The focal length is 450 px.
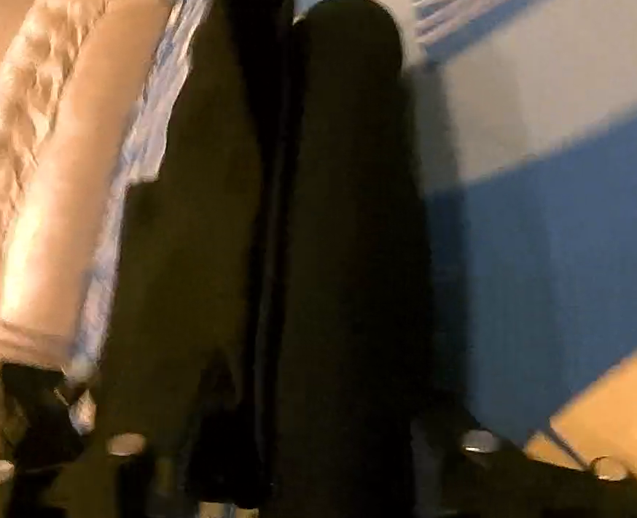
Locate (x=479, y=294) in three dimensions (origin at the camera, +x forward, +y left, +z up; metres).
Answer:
(0.104, -0.039, -0.009)

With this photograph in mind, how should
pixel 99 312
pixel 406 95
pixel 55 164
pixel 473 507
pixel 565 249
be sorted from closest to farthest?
pixel 473 507 → pixel 565 249 → pixel 406 95 → pixel 99 312 → pixel 55 164

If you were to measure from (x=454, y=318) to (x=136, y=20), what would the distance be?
1643 mm

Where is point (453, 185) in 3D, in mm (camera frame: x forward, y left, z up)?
(120, -38, 20)

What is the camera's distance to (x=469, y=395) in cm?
9.8

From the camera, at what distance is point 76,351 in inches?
40.27

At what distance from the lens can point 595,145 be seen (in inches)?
3.26

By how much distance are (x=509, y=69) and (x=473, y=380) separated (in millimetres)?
83

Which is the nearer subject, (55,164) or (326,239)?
(326,239)

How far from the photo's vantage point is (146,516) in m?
0.066

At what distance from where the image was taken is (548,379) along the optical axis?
8.2 centimetres

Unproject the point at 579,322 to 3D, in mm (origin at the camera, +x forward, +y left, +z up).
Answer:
(79, -53, -13)

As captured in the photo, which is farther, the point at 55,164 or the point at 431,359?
the point at 55,164

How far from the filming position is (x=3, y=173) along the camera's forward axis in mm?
1086

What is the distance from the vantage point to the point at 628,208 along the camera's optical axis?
0.243ft

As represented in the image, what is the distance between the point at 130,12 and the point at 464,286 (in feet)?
5.503

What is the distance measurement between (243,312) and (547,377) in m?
0.073

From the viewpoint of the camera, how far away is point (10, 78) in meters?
1.169

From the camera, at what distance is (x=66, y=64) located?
1.236 m

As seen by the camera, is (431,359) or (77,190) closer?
(431,359)

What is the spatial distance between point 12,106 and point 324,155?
1509mm

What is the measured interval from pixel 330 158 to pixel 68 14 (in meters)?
1.721

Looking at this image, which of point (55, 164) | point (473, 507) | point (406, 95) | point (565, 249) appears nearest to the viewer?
point (473, 507)
